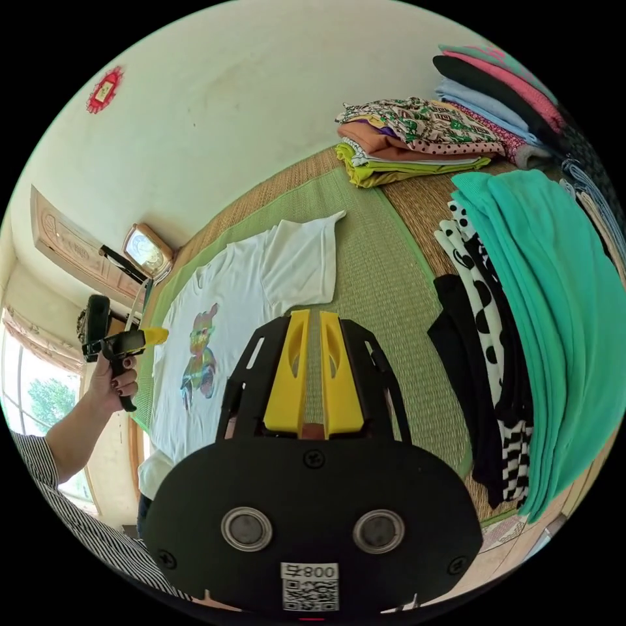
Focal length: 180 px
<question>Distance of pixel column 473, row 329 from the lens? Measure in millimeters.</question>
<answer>Looks like 148 millimeters.</answer>
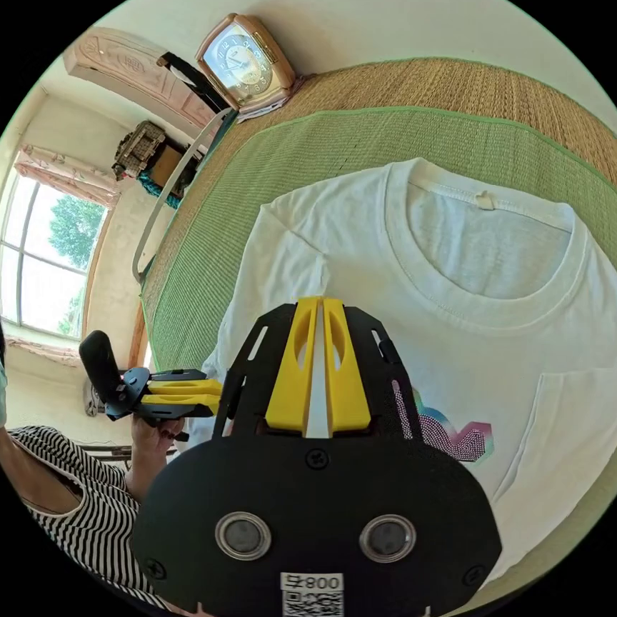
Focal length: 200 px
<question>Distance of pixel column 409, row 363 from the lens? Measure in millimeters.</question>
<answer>Looks like 143 millimeters.</answer>
